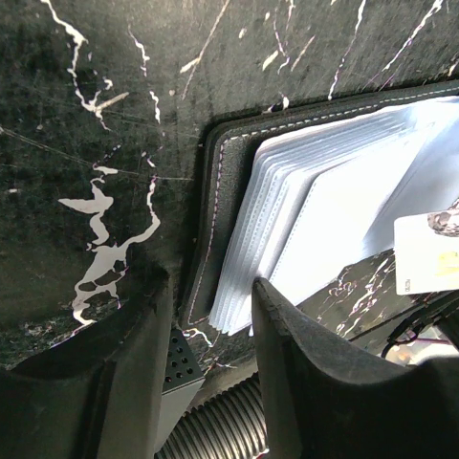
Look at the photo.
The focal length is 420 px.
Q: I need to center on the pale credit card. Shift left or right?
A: Right
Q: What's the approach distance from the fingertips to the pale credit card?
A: Approximately 2 cm
